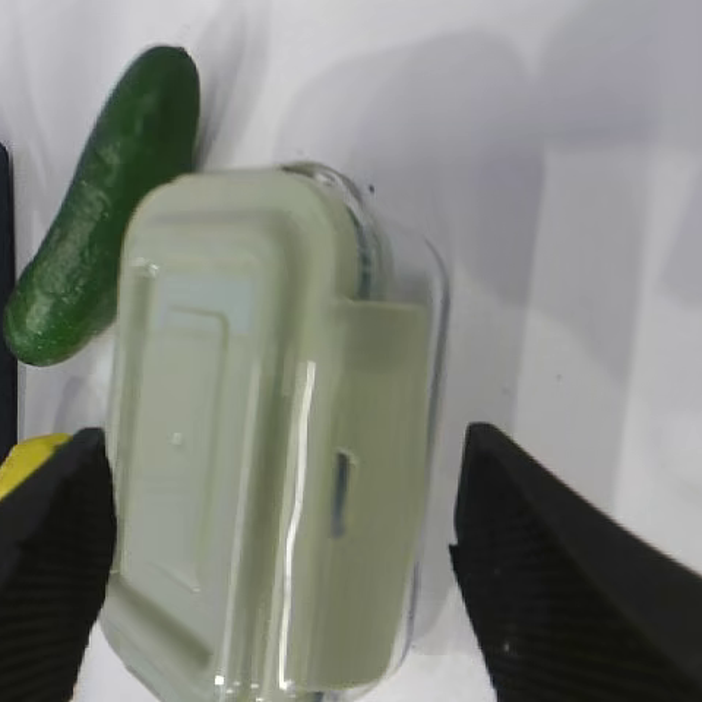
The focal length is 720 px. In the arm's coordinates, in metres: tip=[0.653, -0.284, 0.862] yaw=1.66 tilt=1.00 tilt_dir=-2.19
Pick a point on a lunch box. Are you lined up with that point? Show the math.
Lunch box: at (255, 426)
Spot straight below the gripper: (542, 460)
Offset right in the picture ≈ -0.037 m
Offset up in the picture ≈ 0.008 m
Picture right, in the arm's axes = (cos(yaw), sin(yaw)) = (cos(1.66), sin(1.66)) = (-0.089, 0.996)
Picture up, in the arm's axes = (-sin(yaw), cos(yaw)) = (-0.996, -0.089)
Move = offset right · picture right + offset up · picture up = -0.037 · (-0.089, 0.996) + 0.008 · (-0.996, -0.089) = (-0.005, -0.038) m
Goal = tip + move = (0.653, -0.284) + (-0.005, -0.038) = (0.648, -0.322) m
Length of the move = √((-0.005)² + (-0.038)²) = 0.038 m
Lined up (within 0.02 m)? 0.038 ≥ 0.02, so no
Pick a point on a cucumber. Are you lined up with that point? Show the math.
Cucumber: at (103, 205)
Spot straight below the gripper: (542, 460)
Offset right in the picture ≈ -0.160 m
Offset up in the picture ≈ 0.097 m
Picture right, in the arm's axes = (cos(yaw), sin(yaw)) = (cos(1.66), sin(1.66)) = (-0.089, 0.996)
Picture up, in the arm's axes = (-sin(yaw), cos(yaw)) = (-0.996, -0.089)
Move = offset right · picture right + offset up · picture up = -0.160 · (-0.089, 0.996) + 0.097 · (-0.996, -0.089) = (-0.082, -0.168) m
Goal = tip + move = (0.653, -0.284) + (-0.082, -0.168) = (0.571, -0.452) m
Length of the move = √((-0.082)² + (-0.168)²) = 0.187 m
Lined up (within 0.02 m)? 0.187 ≥ 0.02, so no
